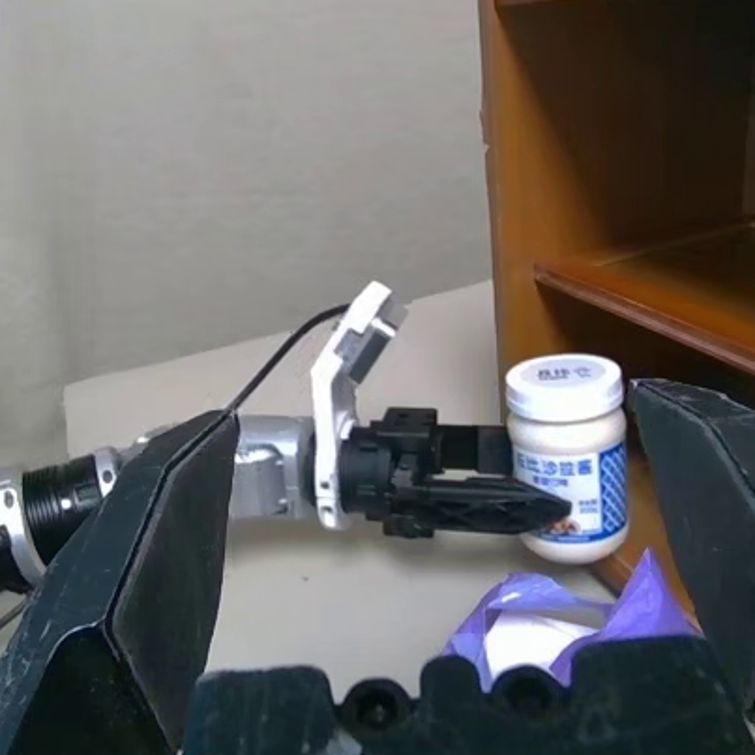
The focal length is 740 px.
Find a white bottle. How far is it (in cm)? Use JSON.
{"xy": [566, 424], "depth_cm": 29.4}
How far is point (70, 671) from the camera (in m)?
0.06
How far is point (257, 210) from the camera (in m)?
0.77
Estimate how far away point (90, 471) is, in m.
0.35
